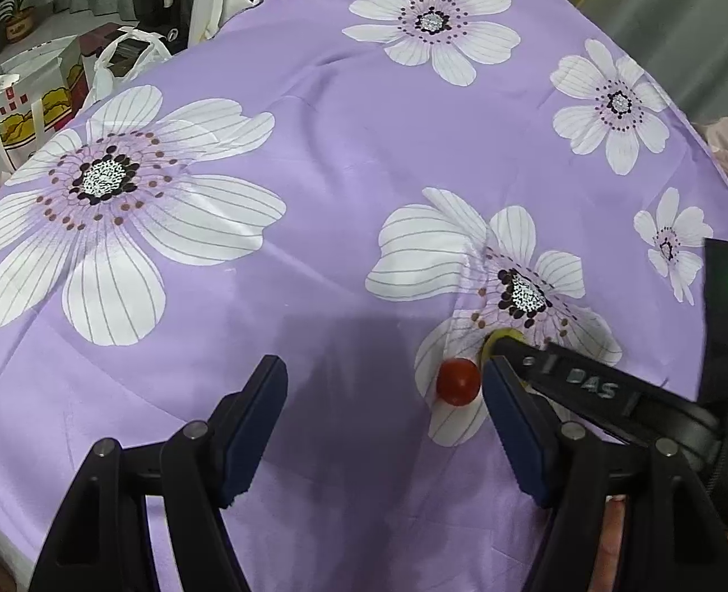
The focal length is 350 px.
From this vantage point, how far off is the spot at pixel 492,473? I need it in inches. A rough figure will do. 7 in
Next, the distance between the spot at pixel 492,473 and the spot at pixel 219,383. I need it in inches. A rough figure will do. 6 in
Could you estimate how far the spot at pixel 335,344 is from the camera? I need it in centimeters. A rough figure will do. 19 cm
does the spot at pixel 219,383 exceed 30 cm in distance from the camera no
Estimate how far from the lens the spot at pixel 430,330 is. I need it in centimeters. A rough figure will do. 19 cm
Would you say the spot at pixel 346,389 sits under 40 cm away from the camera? yes
